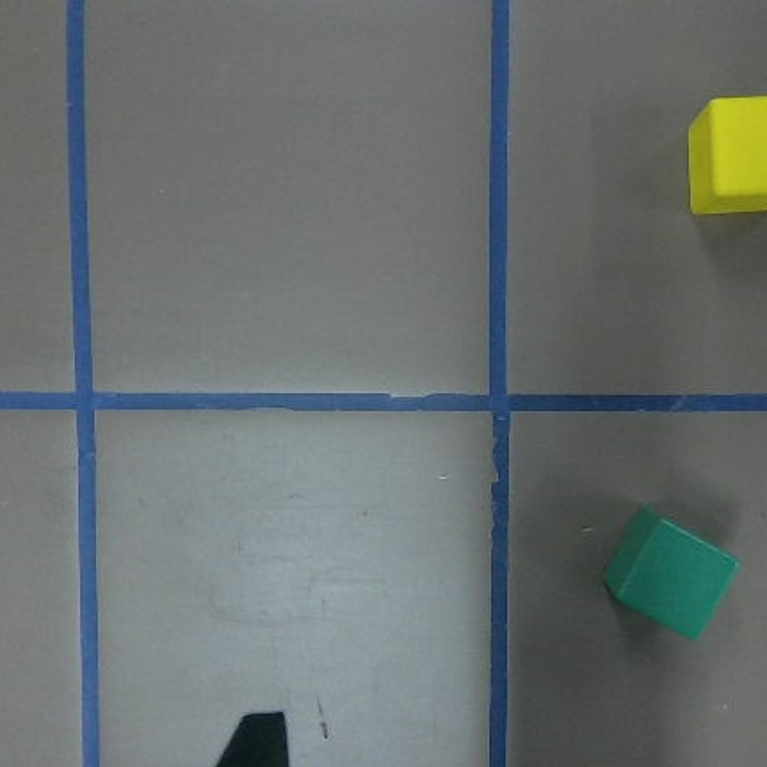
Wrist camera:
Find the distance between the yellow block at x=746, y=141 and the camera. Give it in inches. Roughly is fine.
I'd say 16 inches.
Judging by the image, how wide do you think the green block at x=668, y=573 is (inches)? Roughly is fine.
Probably around 2 inches.
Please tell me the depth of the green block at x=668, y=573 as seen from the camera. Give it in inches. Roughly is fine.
Roughly 17 inches.
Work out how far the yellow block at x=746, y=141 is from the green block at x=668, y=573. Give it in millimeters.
About 225 millimeters apart.
